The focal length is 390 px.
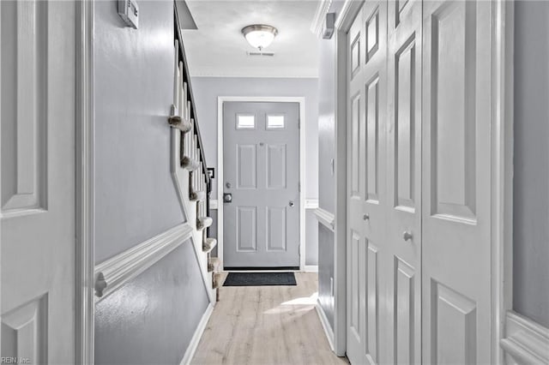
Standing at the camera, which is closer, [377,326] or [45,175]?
[45,175]

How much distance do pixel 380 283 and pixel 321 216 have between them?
1.22 metres

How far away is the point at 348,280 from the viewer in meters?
2.37

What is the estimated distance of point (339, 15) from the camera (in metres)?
2.42

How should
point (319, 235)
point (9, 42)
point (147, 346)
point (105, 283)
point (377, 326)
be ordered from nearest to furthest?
1. point (9, 42)
2. point (105, 283)
3. point (147, 346)
4. point (377, 326)
5. point (319, 235)

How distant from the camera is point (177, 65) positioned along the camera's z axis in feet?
7.21

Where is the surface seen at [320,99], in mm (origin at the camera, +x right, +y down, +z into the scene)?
(367, -661, 3137)

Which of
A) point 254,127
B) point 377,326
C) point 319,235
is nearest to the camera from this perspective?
point 377,326

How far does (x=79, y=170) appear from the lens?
3.20 ft

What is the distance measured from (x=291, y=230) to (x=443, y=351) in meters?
3.72

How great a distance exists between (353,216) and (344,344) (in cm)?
82

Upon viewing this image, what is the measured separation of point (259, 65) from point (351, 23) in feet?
7.84

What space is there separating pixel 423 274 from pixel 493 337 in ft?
1.42

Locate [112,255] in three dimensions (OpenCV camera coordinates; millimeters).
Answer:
(-501, 227, 1218)

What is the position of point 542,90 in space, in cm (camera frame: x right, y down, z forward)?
(48, -16, 70)

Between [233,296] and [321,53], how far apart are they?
91.7 inches

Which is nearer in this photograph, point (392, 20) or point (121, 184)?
point (121, 184)

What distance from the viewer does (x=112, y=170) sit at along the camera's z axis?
1.22 m

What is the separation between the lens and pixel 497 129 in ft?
2.67

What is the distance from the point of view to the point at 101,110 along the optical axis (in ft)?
3.72

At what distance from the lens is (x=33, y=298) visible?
80cm

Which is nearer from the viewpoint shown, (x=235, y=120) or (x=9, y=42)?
(x=9, y=42)

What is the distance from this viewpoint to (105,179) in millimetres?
1161
